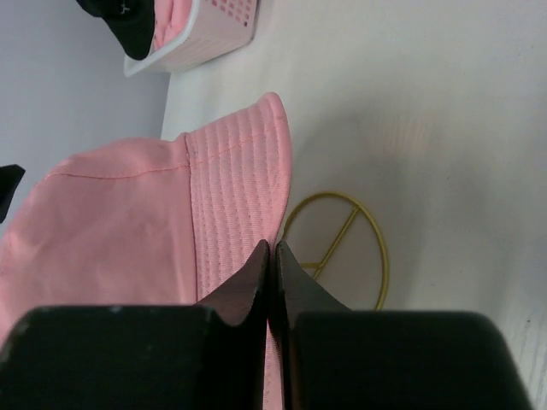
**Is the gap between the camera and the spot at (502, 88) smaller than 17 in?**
Yep.

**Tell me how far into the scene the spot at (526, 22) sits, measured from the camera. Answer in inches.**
8.2 in.

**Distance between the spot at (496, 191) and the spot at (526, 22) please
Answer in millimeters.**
108 mm.

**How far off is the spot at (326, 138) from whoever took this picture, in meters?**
0.340 m.

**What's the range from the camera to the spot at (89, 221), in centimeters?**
19.1 cm.

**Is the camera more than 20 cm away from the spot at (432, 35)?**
Yep.

